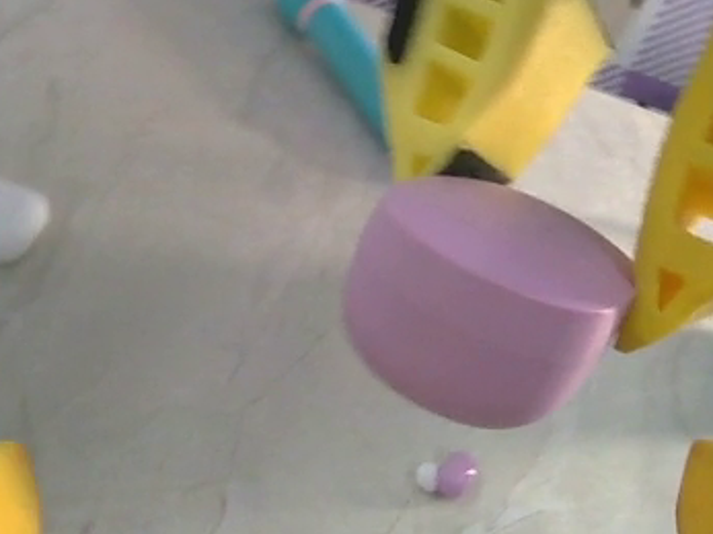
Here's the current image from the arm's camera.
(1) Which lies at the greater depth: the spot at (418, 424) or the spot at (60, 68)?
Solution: the spot at (60, 68)
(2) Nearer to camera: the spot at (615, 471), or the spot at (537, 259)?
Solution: the spot at (537, 259)
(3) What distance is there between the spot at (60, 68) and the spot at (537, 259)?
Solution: about 47.4 cm
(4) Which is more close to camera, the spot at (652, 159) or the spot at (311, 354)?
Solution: the spot at (311, 354)
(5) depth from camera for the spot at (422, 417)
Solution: about 39.5 cm
